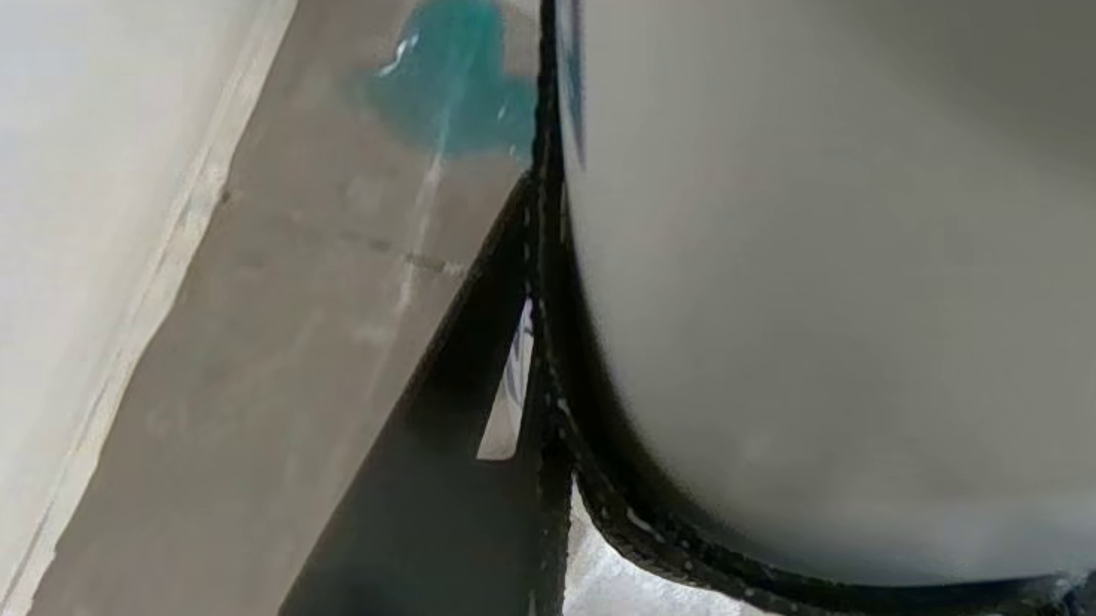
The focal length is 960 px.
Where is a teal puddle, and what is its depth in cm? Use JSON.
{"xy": [451, 90], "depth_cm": 25.6}
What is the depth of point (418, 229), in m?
0.247
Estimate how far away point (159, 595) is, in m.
0.218
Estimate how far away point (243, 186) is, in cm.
24.0
